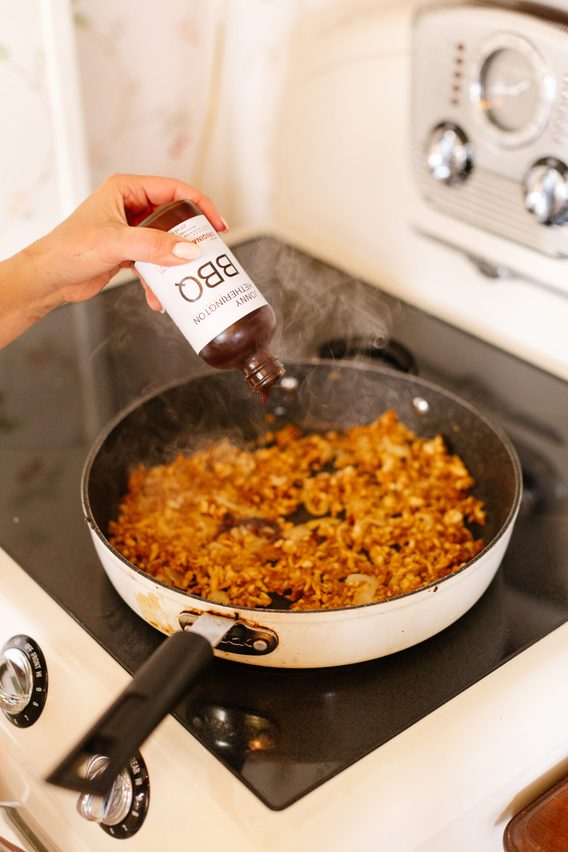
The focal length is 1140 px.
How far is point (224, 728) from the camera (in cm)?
64.9
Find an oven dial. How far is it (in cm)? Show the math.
Pixel: (117, 797)
Endpoints: (110, 834), (137, 752)
Span in the image = √((137 − 110)² + (834 − 752)²) = 86 px
Physical span ≈ 4.7 cm
Depth = focal length × physical span ÷ span in the image = 1140 × 4.7 ÷ 86 = 62.3 cm
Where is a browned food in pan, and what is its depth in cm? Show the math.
Pixel: (323, 554)
Endpoints: (109, 529), (482, 506)
Span in the image = √((482 − 109)² + (529 − 506)²) = 374 px
Physical span ≈ 26.5 cm
Depth = focal length × physical span ÷ span in the image = 1140 × 26.5 ÷ 374 = 80.8 cm
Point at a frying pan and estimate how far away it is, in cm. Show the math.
Pixel: (276, 624)
Endpoints: (51, 774), (467, 403)
Span in the image = √((467 − 51)² + (774 − 403)²) = 557 px
Physical span ≈ 33.6 cm
Depth = focal length × physical span ÷ span in the image = 1140 × 33.6 ÷ 557 = 68.8 cm
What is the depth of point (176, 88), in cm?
111.7
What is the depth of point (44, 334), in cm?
100.6
